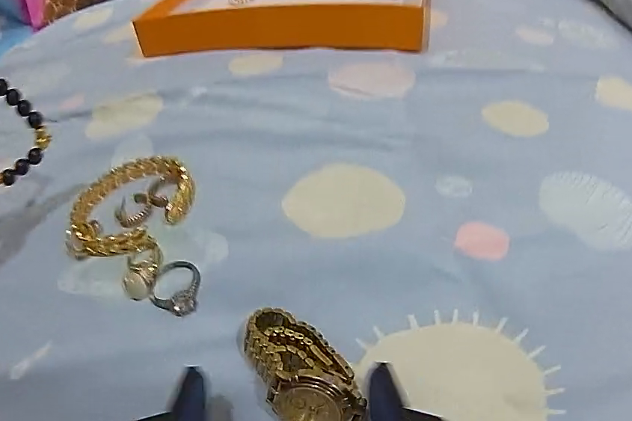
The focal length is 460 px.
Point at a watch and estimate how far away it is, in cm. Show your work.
Position in the image: (305, 373)
Opposite edges: (265, 394), (342, 356)
Span in the image = sqrt((342 - 265)**2 + (394 - 356)**2) = 86 px
Physical span ~ 2.5 cm
Distance from the camera = focal length * physical span / span in the image = 460 * 2.5 / 86 = 13.4 cm
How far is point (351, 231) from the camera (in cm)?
17.1
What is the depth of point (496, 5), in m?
0.310
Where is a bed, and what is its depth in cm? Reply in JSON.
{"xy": [511, 227], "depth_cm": 16.0}
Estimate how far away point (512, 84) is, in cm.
22.6
